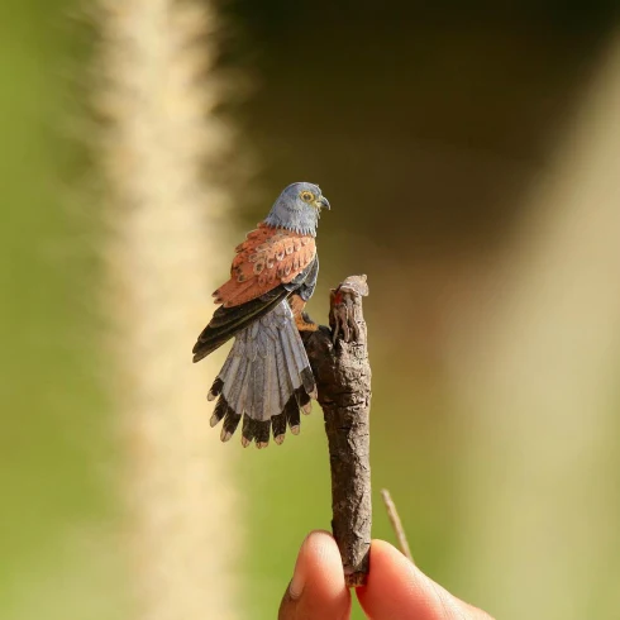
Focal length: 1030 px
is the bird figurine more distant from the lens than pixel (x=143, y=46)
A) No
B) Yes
A
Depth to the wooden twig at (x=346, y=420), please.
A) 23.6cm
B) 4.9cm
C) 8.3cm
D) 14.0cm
A
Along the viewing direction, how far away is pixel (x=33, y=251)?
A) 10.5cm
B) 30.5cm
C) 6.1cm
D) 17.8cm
B
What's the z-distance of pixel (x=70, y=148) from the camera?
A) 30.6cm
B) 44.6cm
A
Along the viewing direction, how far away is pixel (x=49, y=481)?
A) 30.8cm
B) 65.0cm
A
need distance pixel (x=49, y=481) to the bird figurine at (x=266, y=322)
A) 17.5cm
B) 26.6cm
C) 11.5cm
C
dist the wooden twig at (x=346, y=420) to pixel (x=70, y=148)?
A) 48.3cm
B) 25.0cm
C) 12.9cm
C
